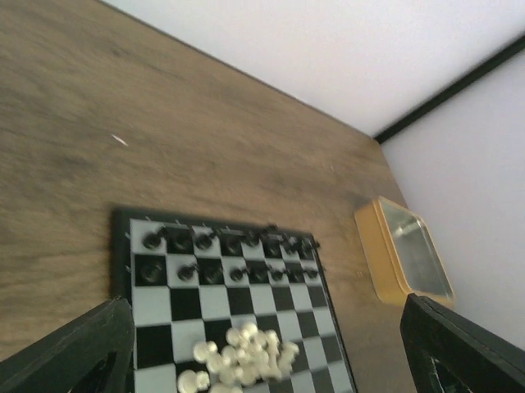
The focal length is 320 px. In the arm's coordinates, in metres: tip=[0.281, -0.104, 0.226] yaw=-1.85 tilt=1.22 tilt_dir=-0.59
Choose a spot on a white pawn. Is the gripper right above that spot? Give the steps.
White pawn: pixel (203, 350)
Spot straight below the gripper: below the picture
Gap right in the picture ≈ 0.084 m
Gap up in the picture ≈ 0.039 m
Picture right, in the arm's axes = (cos(yaw), sin(yaw)) = (cos(-1.85), sin(-1.85)) = (-0.276, -0.961)
Picture up, in the arm's axes = (-sin(yaw), cos(yaw)) = (0.961, -0.276)
Move = gap right × picture right + gap up × picture up = 0.084 × (-0.276, -0.961) + 0.039 × (0.961, -0.276) = (0.014, -0.091) m
Target = tip + move = (0.281, -0.104) + (0.014, -0.091) = (0.295, -0.195) m
Length of the move = √(0.014² + (-0.091)²) = 0.092 m
Lined up (within 0.02 m)? 0.092 ≥ 0.02, so no
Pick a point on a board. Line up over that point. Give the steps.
Board: pixel (179, 313)
Spot straight below the gripper: below the picture
Gap right in the picture ≈ 0.060 m
Gap up in the picture ≈ 0.067 m
Picture right, in the arm's axes = (cos(yaw), sin(yaw)) = (cos(-1.85), sin(-1.85)) = (-0.276, -0.961)
Picture up, in the arm's axes = (-sin(yaw), cos(yaw)) = (0.961, -0.276)
Move = gap right × picture right + gap up × picture up = 0.060 × (-0.276, -0.961) + 0.067 × (0.961, -0.276) = (0.048, -0.076) m
Target = tip + move = (0.281, -0.104) + (0.048, -0.076) = (0.329, -0.180) m
Length of the move = √(0.048² + (-0.076)²) = 0.090 m
Lined up before moving (within 0.02 m)? 0.090 ≥ 0.02, so no
